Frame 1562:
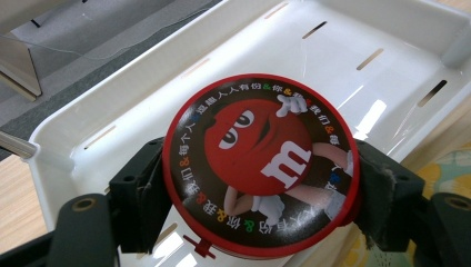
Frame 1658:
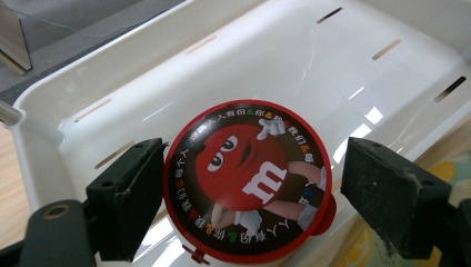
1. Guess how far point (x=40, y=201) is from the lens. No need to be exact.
About 148 mm.
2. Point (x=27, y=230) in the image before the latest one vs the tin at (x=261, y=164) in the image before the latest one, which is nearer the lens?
The tin at (x=261, y=164) in the image before the latest one.
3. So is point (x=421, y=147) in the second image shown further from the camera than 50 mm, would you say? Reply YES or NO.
YES.
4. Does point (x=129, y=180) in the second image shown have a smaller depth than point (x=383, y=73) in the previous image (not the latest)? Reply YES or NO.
YES.
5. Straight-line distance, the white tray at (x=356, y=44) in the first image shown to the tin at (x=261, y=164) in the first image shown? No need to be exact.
About 203 mm.
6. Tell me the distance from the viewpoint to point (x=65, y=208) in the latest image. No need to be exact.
About 61 mm.
